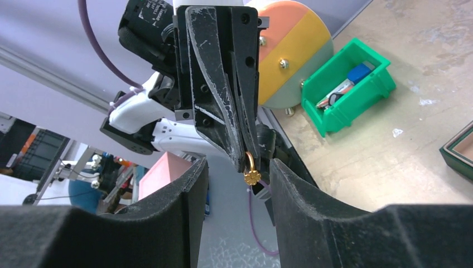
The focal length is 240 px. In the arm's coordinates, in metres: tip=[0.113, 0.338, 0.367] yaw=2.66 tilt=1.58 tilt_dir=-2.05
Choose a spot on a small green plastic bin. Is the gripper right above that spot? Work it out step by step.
Small green plastic bin: at (373, 89)
Going straight down, the gripper lands at: (250, 169)
Offset right in the image ≈ 0.060 m
Offset up in the image ≈ 0.278 m
Image right, in the arm's axes = (cos(yaw), sin(yaw)) = (cos(2.66), sin(2.66)) = (-0.886, 0.463)
Image up, in the arm's axes = (-sin(yaw), cos(yaw)) = (-0.463, -0.886)
Move = offset right × image right + offset up × image up = 0.060 × (-0.886, 0.463) + 0.278 × (-0.463, -0.886) = (-0.182, -0.219) m
Target = tip + move = (0.113, 0.338) + (-0.182, -0.219) = (-0.069, 0.119) m
Distance to move = √((-0.182)² + (-0.219)²) = 0.285 m
Lined up (within 0.02 m)? 0.285 ≥ 0.02, so no
